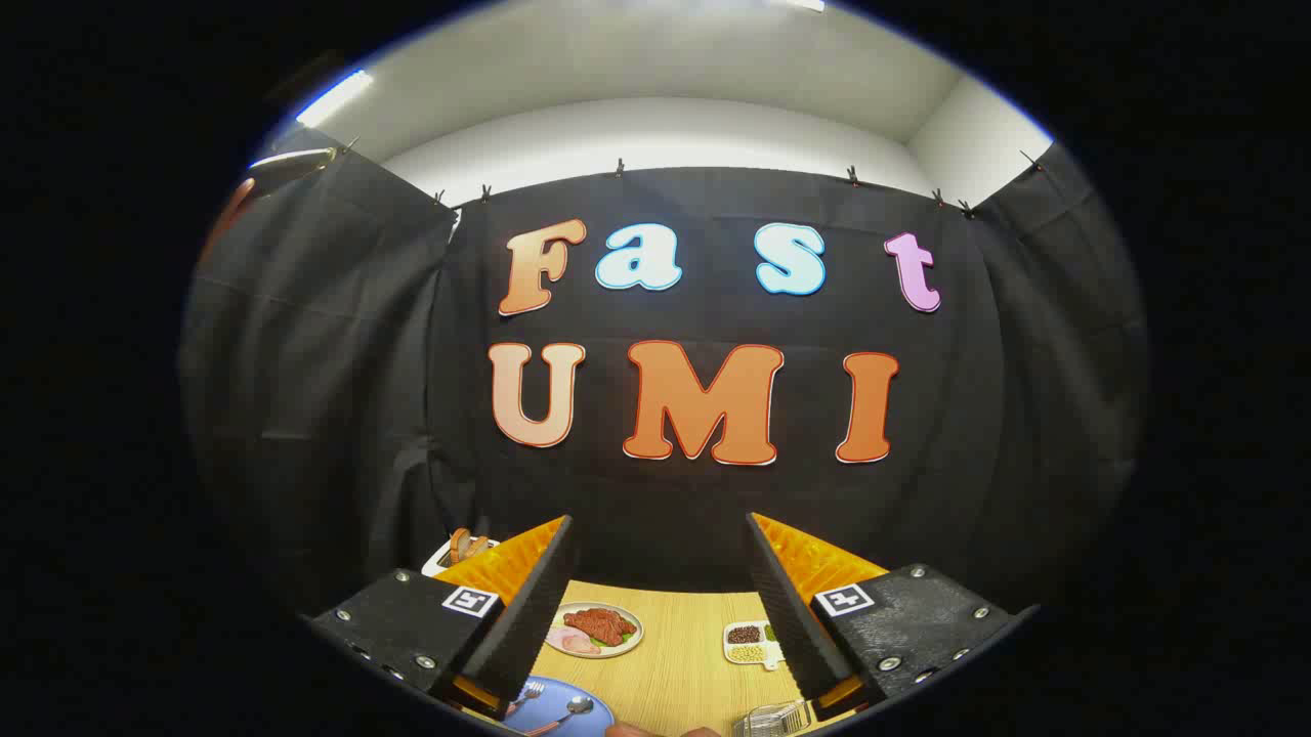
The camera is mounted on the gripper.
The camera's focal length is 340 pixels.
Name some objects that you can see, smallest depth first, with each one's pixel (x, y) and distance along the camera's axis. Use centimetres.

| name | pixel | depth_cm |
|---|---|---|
| red cooked meat | [605, 625] | 44.7 |
| orange letter | [872, 374] | 68.1 |
| purple letter | [911, 260] | 68.3 |
| orange letter | [739, 395] | 72.5 |
| blue letter | [794, 267] | 73.7 |
| blue letter | [642, 254] | 80.0 |
| orange letter | [508, 359] | 83.4 |
| orange letter | [535, 253] | 85.3 |

